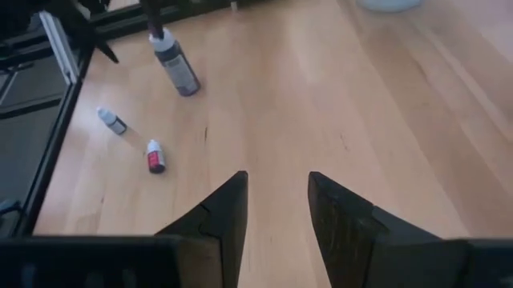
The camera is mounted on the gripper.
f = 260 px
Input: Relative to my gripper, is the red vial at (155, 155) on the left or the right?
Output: left
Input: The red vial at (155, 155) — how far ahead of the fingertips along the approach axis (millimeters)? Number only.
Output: 204
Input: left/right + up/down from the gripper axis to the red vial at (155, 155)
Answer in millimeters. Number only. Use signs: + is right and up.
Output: (-137, -74)
